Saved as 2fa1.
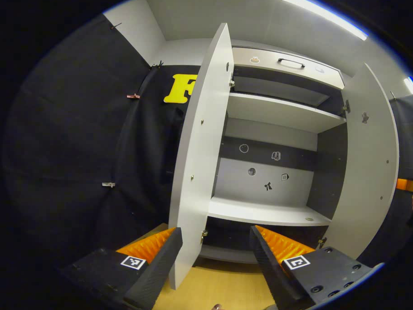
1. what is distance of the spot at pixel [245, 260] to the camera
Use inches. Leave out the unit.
15.2
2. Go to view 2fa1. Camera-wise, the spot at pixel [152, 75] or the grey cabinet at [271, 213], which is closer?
grey cabinet at [271, 213]
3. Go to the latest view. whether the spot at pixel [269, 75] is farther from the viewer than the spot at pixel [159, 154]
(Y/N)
N
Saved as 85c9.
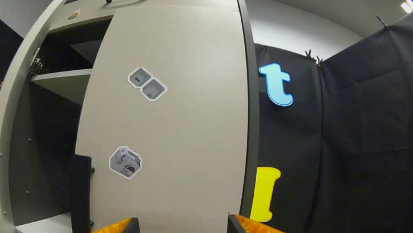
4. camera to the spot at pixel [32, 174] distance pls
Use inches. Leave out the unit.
12.0
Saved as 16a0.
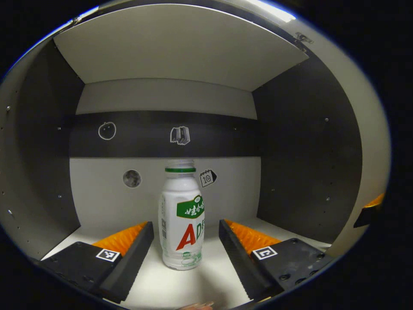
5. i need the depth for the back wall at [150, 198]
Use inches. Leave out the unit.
10.6
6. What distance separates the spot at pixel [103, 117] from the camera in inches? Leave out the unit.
9.2
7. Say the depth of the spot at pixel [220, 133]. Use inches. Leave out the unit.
13.0
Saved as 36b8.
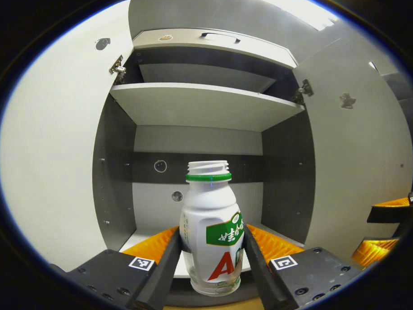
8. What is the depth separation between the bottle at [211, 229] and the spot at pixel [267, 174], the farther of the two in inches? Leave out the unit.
16.5
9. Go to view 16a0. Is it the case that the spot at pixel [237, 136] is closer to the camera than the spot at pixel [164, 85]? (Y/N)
N
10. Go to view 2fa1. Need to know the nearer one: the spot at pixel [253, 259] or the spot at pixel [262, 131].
spot at pixel [253, 259]
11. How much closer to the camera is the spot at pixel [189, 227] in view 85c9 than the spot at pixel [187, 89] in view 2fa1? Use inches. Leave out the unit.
32.5
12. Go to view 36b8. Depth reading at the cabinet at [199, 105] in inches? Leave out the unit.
14.1
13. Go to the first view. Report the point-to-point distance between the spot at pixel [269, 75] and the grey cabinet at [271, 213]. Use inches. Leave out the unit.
25.2
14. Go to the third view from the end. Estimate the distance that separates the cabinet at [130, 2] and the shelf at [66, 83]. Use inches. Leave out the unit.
10.3
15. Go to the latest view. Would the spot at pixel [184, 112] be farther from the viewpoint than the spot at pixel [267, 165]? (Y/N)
N
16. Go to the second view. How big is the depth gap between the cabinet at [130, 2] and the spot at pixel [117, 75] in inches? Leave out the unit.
4.2
